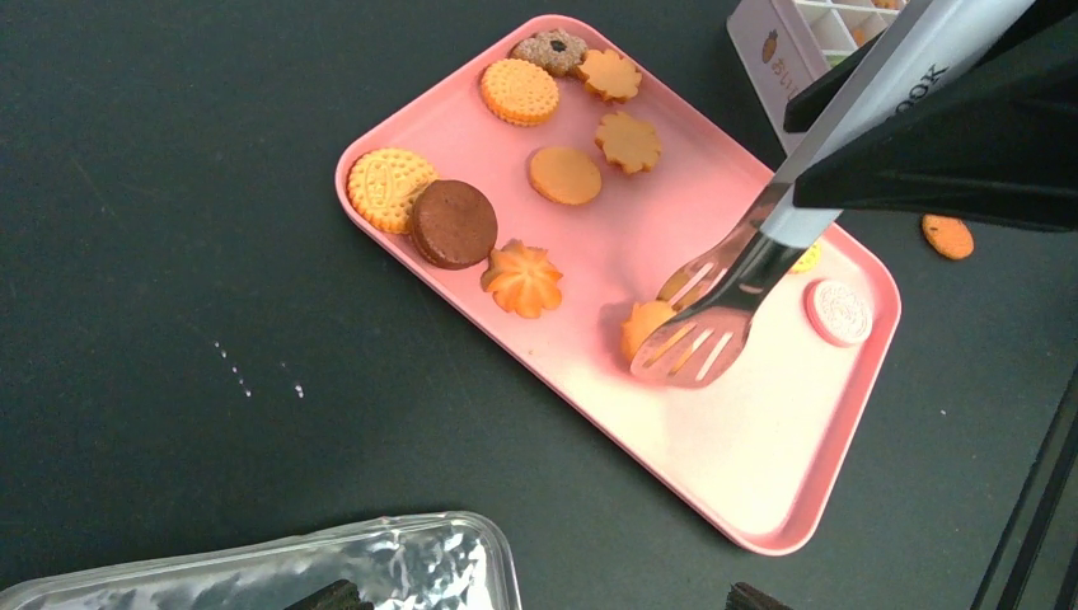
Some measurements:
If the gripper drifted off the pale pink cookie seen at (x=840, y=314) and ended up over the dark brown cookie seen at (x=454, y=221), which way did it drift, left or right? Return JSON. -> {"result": "left"}
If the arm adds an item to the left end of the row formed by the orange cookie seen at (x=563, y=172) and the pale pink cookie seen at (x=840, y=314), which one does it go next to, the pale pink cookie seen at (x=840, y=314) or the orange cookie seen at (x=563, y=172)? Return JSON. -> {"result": "the orange cookie"}
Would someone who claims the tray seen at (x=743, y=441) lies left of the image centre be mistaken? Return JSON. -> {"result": "yes"}
